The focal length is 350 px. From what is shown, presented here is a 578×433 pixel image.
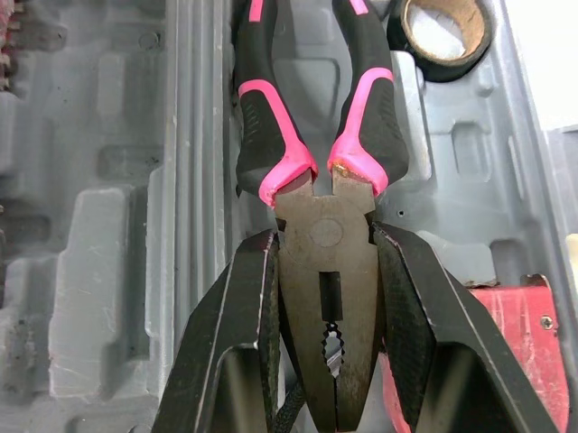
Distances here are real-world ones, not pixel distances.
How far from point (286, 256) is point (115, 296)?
5.3 cm

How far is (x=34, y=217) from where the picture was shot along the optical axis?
10.9 centimetres

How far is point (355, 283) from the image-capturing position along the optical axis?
0.272 feet

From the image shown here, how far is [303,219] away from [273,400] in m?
0.04

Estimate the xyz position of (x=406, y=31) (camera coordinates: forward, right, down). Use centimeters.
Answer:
(12.7, 4.4, -6.8)

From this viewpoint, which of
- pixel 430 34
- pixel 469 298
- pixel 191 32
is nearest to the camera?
pixel 469 298

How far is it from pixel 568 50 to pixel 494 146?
0.04 metres

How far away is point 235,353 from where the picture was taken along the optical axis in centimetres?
5.6

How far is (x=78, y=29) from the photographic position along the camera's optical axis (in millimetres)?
124

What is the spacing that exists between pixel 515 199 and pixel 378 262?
6.4 centimetres

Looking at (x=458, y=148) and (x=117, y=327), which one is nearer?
(x=117, y=327)

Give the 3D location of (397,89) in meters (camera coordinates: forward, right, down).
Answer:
(0.122, 0.038, -0.045)

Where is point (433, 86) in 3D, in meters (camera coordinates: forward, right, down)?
(0.129, 0.054, -0.049)

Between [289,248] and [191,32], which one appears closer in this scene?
[289,248]

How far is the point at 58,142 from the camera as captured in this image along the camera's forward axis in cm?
11.5

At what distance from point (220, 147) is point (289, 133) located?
20mm

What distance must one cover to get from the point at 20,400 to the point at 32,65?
0.347ft

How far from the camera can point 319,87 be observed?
130mm

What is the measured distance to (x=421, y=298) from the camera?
0.06 metres

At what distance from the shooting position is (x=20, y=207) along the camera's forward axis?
0.11m

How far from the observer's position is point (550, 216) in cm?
10.7

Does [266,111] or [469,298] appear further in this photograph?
[266,111]

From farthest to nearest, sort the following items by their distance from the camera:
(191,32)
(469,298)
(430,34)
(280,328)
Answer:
(430,34)
(191,32)
(280,328)
(469,298)
